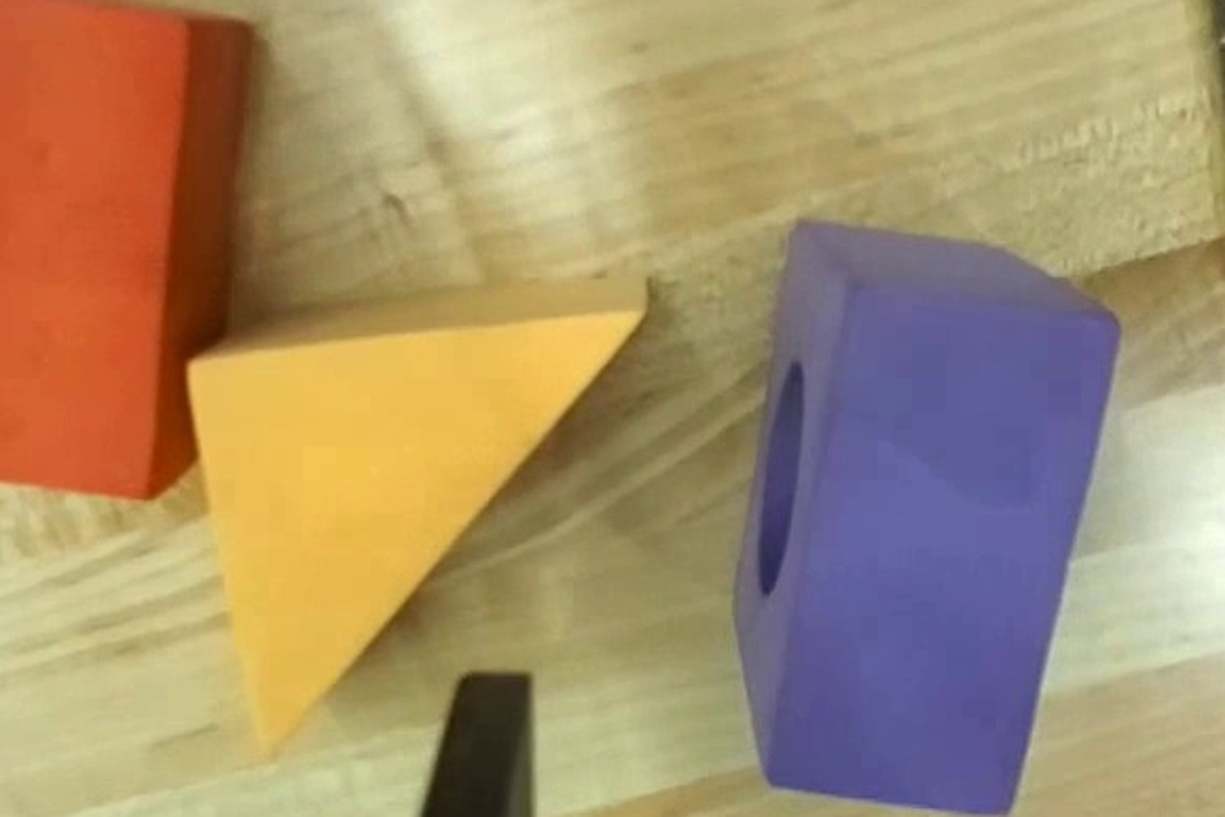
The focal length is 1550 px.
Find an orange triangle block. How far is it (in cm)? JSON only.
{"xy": [379, 403], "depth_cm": 25.0}
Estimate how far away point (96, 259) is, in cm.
24.0
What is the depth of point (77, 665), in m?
0.305
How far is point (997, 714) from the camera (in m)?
0.227
